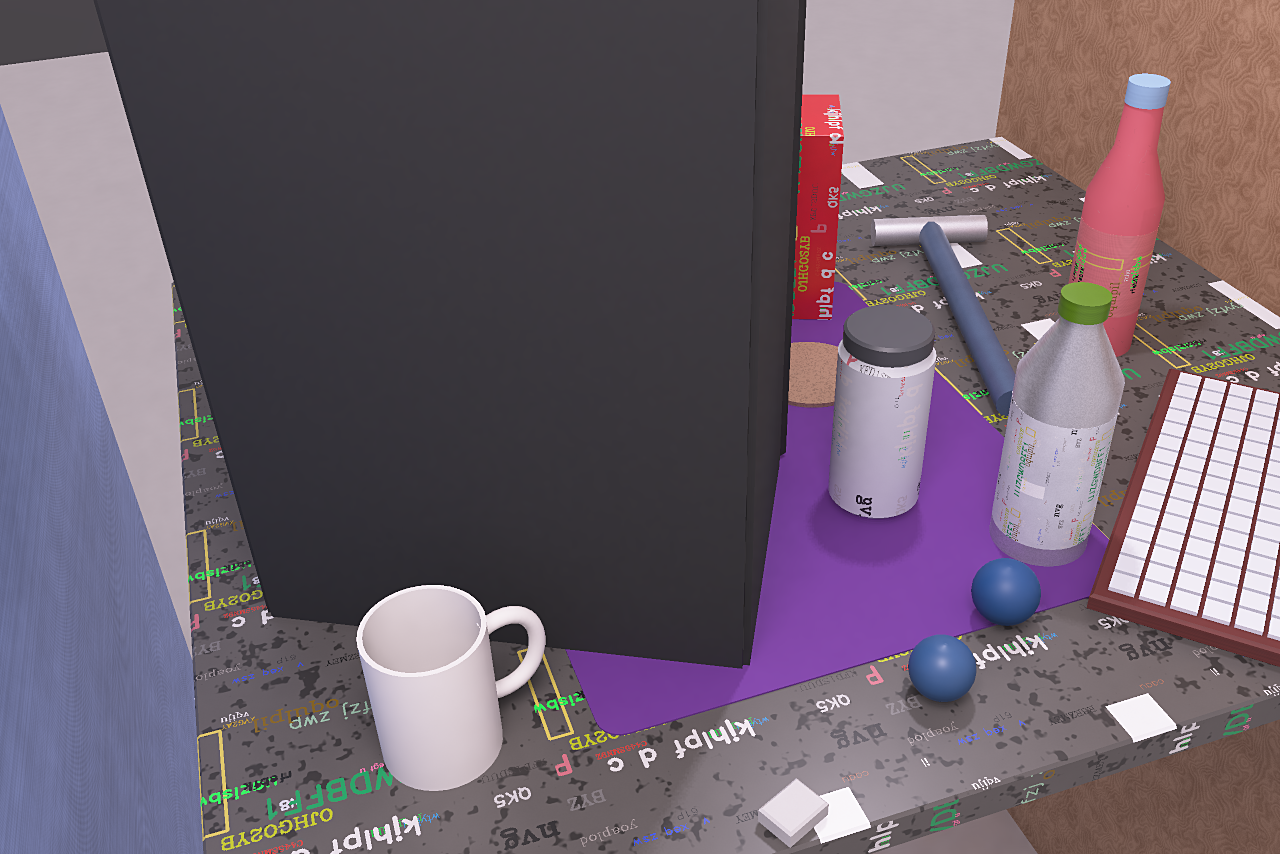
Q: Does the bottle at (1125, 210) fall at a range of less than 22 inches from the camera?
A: No
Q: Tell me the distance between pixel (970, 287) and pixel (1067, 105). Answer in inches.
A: Straight line: 13.3 inches.
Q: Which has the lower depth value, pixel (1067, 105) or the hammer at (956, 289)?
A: The hammer at (956, 289) is in front.
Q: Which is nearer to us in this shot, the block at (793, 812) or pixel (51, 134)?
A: That would be the block at (793, 812).
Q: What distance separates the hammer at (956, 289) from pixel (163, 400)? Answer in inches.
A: About 83.6 inches, straight-line.
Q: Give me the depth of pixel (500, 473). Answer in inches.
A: 28.0 inches from the camera.
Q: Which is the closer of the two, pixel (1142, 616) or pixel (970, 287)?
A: The closer one is pixel (1142, 616).
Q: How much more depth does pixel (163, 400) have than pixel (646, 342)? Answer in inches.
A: Approximately 82.8 inches.
